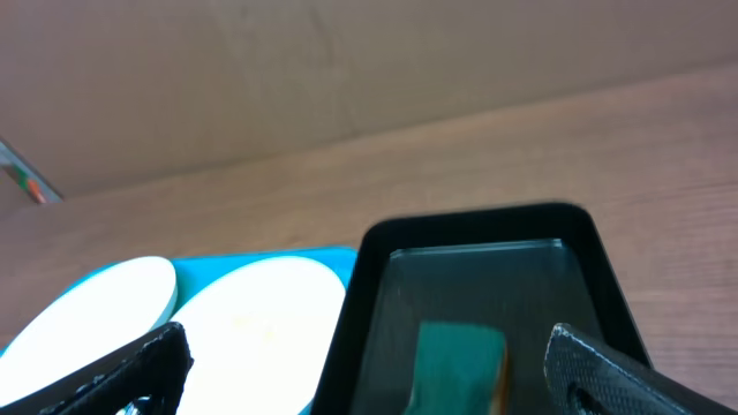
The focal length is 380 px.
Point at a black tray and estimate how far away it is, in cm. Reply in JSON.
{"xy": [503, 269], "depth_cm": 31.7}
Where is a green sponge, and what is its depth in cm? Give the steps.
Position in the image: (459, 382)
Edges: (414, 368), (505, 368)
Size in pixels = 505 − 414 = 91 px
Actual size ≈ 5.5 cm
Depth = focal length × actual size / size in pixels = 380 × 5.5 / 91 = 23.0 cm
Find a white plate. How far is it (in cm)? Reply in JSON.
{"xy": [260, 318], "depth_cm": 35.1}
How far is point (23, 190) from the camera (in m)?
0.896
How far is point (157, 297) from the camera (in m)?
0.416
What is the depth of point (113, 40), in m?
0.608
